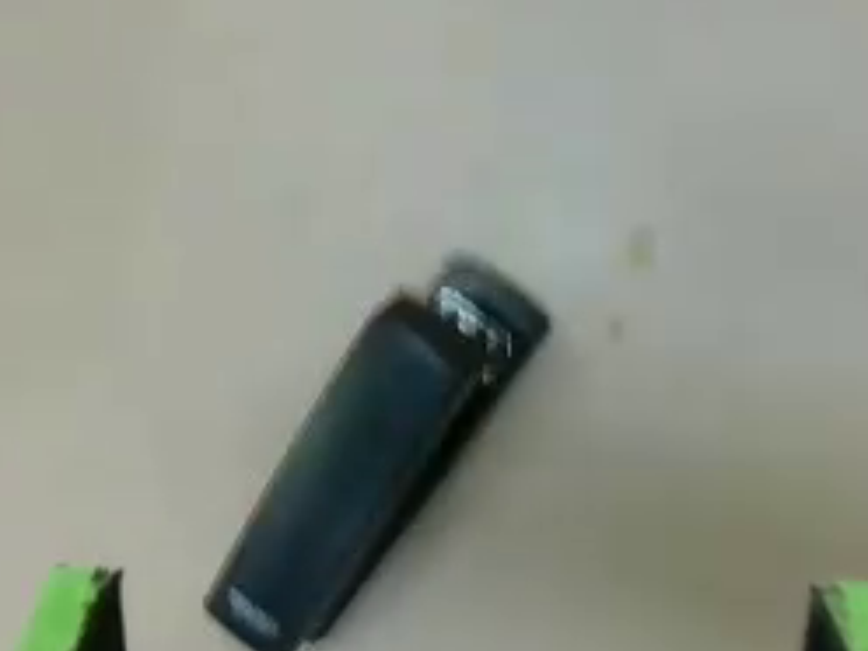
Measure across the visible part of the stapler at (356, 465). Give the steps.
Actual size ≈ 12.0 cm
Endpoints: (235, 635), (497, 272)
Size in the image = √((497 − 235)² + (635 − 272)²) = 448 px
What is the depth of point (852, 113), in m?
0.312
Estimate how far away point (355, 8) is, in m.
0.352
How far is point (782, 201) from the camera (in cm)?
31.8
